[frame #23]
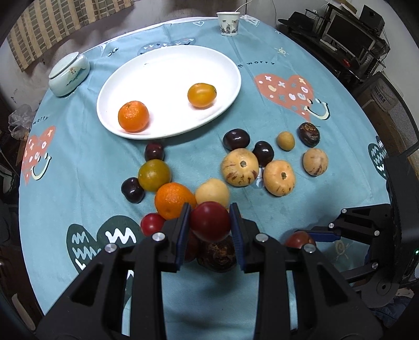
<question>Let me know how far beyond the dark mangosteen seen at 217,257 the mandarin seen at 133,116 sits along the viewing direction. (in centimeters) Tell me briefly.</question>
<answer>Estimated 4.7 centimeters.</answer>
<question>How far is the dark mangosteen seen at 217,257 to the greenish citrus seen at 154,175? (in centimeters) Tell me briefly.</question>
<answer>That's roughly 10.8 centimeters.</answer>
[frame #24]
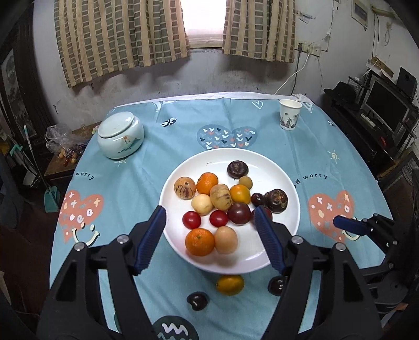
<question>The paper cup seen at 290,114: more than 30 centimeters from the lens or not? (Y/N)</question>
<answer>Y</answer>
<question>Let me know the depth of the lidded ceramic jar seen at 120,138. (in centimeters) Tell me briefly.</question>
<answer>Approximately 34.1 centimeters.</answer>
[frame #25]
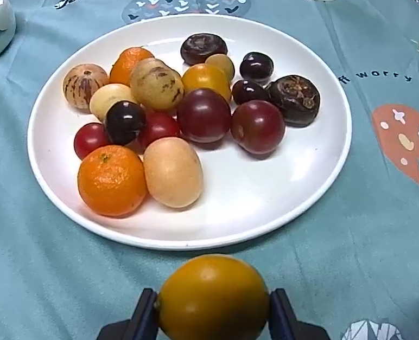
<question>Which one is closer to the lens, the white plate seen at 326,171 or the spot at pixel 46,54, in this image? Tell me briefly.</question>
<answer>The white plate seen at 326,171, it seems.</answer>
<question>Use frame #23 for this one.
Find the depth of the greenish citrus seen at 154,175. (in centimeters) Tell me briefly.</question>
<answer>It's about 16.7 centimeters away.</answer>
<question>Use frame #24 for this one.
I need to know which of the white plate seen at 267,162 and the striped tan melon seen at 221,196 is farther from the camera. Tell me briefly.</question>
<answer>The white plate is further away.</answer>
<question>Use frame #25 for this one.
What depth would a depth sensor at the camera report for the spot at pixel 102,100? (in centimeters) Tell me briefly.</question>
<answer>Its depth is about 23.9 centimeters.</answer>
